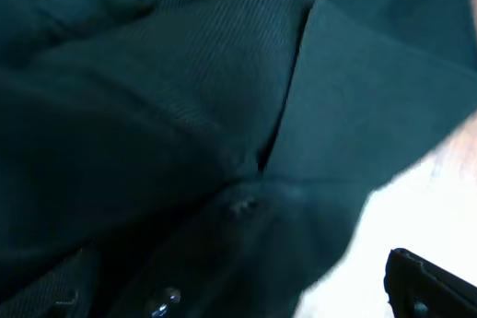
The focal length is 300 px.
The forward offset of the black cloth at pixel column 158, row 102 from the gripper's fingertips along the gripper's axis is 5.0 cm.
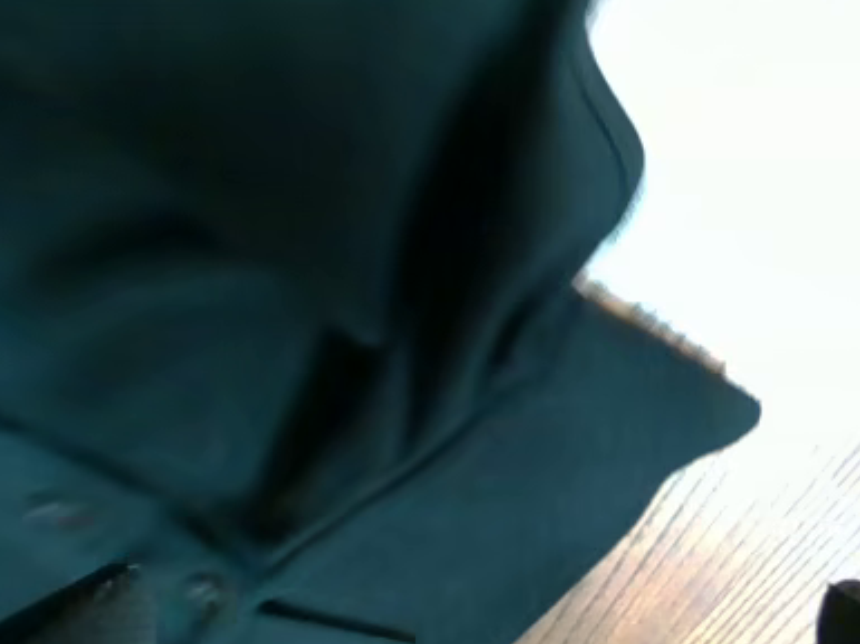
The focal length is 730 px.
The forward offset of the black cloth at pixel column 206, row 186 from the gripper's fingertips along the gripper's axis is 6.1 cm.
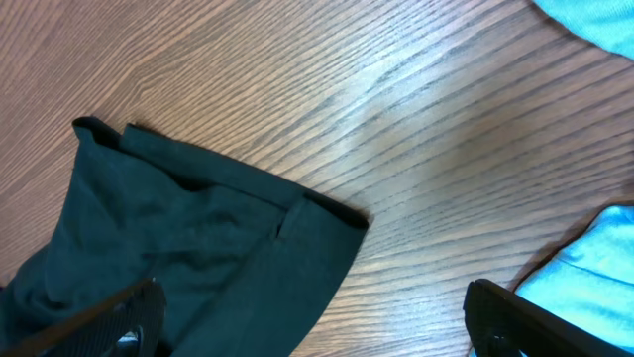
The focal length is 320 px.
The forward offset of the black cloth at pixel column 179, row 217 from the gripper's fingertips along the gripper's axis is 18.2 cm.
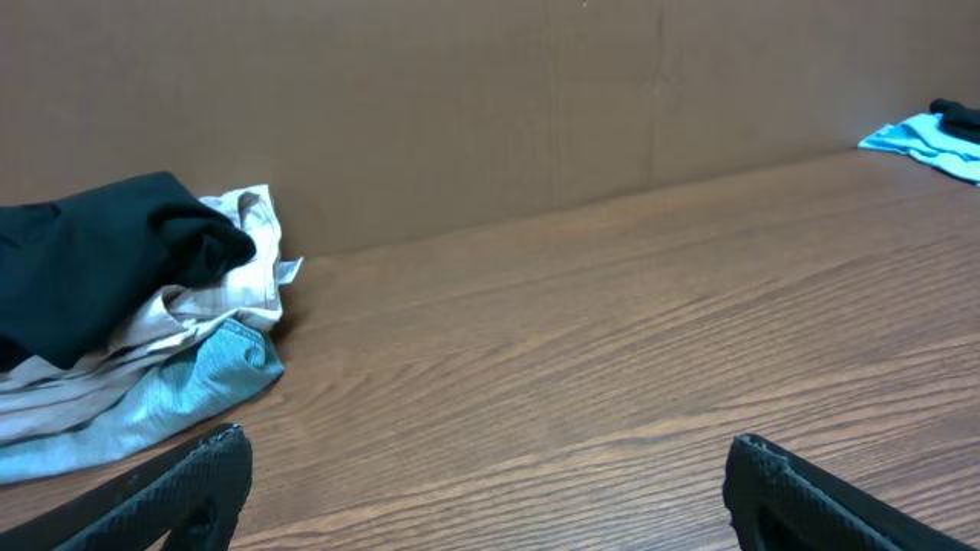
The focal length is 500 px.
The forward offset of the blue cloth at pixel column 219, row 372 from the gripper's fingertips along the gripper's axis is 21.7 cm.
